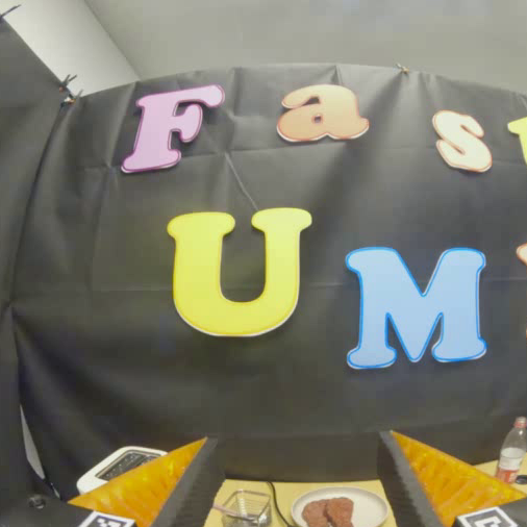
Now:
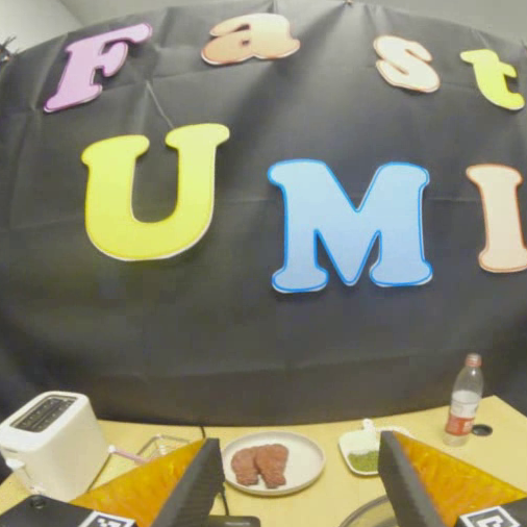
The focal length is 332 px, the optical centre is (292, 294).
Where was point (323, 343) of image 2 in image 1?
[390, 411]
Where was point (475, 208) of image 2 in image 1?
[524, 286]
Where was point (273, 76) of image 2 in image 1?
[346, 158]
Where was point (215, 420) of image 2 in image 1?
[288, 477]
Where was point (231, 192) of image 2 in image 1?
[312, 275]
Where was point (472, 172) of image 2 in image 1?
[521, 251]
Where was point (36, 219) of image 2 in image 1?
[118, 282]
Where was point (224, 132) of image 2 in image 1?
[306, 218]
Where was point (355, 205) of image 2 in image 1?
[422, 290]
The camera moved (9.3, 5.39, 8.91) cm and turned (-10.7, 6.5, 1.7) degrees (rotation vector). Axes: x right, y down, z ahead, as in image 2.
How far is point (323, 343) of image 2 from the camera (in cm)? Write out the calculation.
Match in image 1: (390, 411)
Lens distortion: too large to triangulate
Depth ~ 76.4 cm
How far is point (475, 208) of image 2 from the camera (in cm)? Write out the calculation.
Match in image 1: (524, 286)
Lens distortion: too large to triangulate
Depth ~ 75.5 cm
